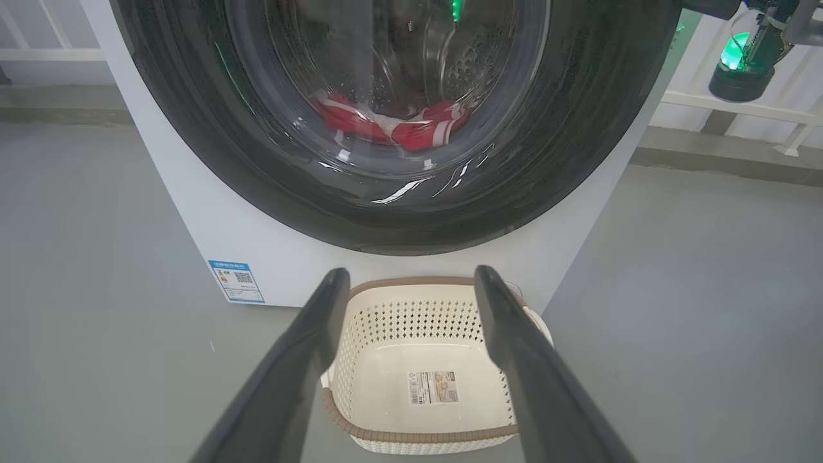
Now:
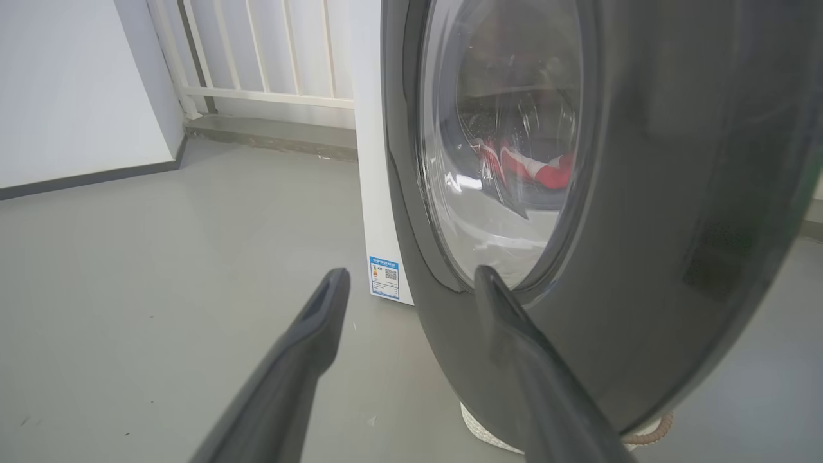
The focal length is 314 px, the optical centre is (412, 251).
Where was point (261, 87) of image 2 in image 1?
[58, 43]
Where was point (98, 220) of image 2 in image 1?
out of view
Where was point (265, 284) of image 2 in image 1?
[85, 314]
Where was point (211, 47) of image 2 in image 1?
out of view
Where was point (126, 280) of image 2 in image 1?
out of view
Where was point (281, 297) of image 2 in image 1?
[109, 328]
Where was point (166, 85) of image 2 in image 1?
out of view
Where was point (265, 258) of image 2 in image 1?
[84, 277]
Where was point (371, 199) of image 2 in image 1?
[181, 190]
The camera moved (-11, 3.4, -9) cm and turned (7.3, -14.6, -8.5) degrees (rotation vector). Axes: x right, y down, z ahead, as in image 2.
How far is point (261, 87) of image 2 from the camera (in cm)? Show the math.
Same point in image 1: (58, 43)
Lens distortion: too large to triangulate
Depth ~ 138.2 cm
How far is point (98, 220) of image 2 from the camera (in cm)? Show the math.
Same point in image 1: out of view, so can't triangulate
Depth ~ 102.1 cm
